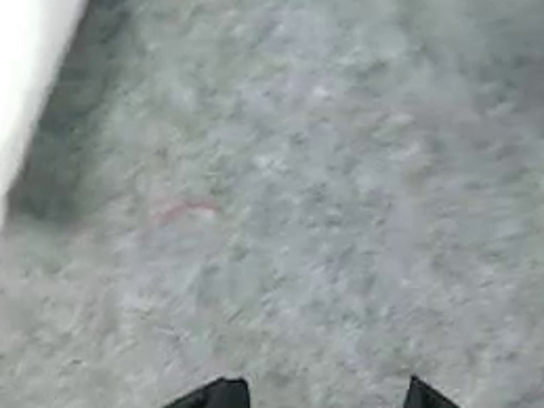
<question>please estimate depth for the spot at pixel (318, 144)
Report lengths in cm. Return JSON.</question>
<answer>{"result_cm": 19.9}</answer>
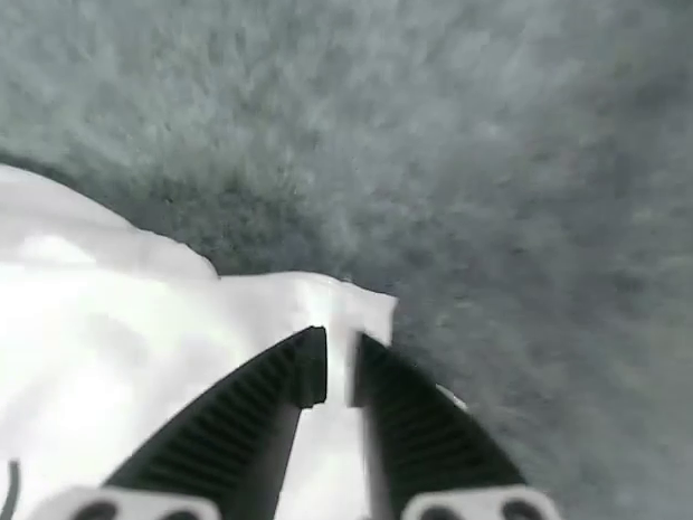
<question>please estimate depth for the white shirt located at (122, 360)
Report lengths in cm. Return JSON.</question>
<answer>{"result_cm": 13.7}</answer>
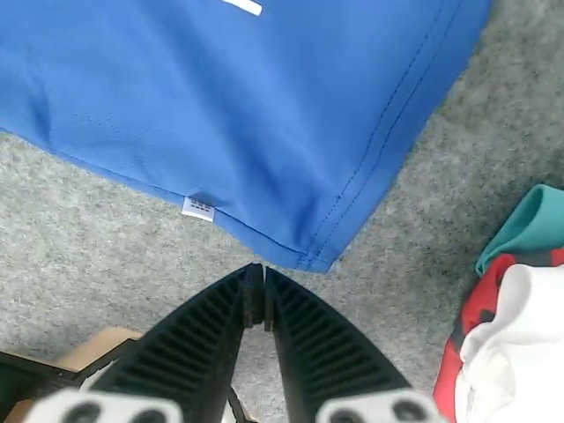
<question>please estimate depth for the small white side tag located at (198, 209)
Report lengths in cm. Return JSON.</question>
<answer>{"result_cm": 20.3}</answer>
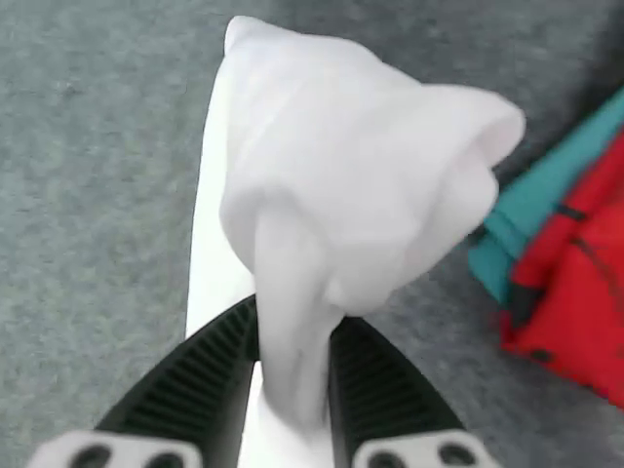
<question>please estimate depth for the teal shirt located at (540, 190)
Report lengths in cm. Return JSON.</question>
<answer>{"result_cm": 19.5}</answer>
